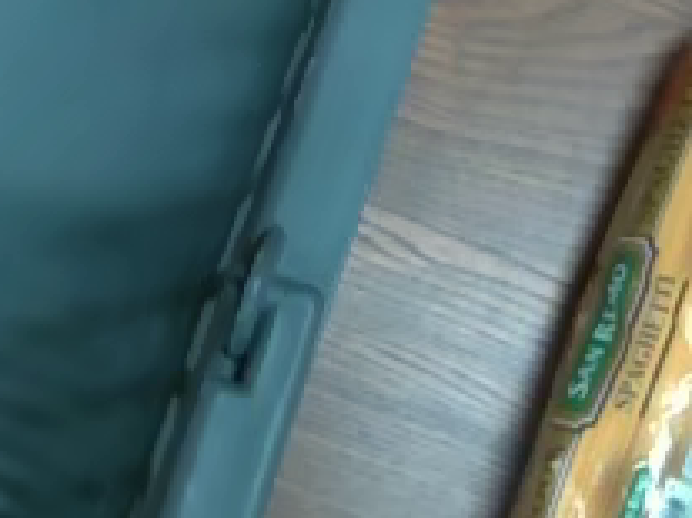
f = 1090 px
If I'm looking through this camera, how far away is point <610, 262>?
~0.424 m
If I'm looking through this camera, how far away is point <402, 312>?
~0.456 m
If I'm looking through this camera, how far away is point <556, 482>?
~0.399 m
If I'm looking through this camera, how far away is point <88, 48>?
~0.433 m
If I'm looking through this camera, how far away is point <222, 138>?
~0.434 m
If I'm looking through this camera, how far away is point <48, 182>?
~0.426 m
